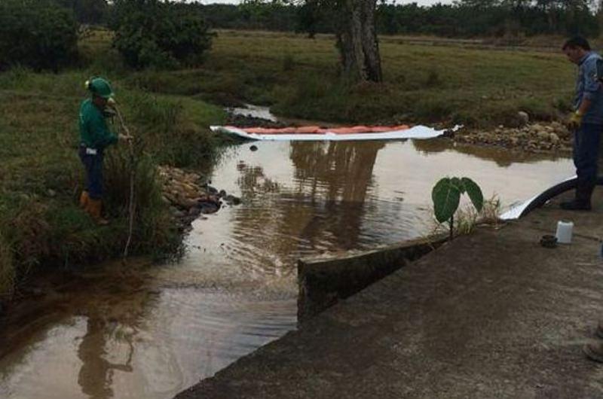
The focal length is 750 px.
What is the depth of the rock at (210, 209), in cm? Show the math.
Opposite edges: (200, 206), (220, 207)
Real size ≈ 26.9 cm
Size in pixels = √((220 - 200)² + (207 - 206)²) = 20 px
Distance from the camera = focal length · real size / size in pixels = 750 · 26.9 / 20 = 1008.8 cm
